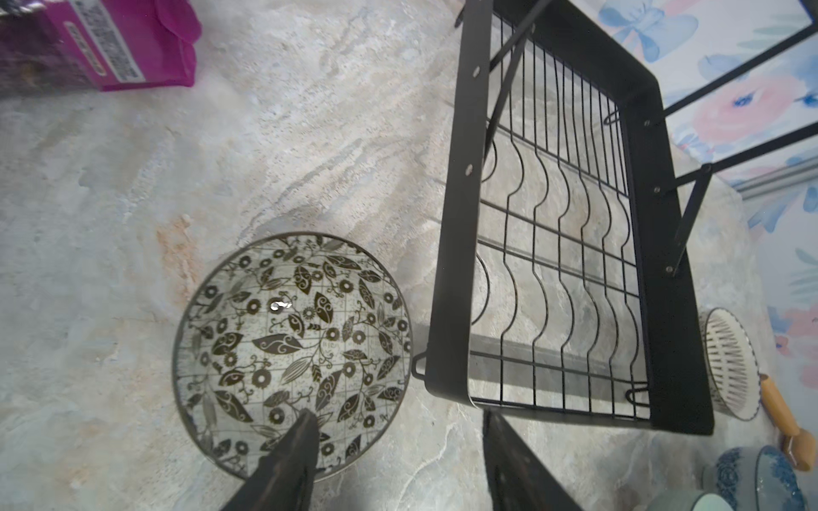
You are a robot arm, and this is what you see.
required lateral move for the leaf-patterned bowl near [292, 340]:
left
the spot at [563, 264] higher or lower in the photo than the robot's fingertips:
higher
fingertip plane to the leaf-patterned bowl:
8.6 centimeters
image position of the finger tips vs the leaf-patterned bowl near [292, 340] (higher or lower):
lower
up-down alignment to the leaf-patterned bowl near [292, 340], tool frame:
4.4 centimeters down
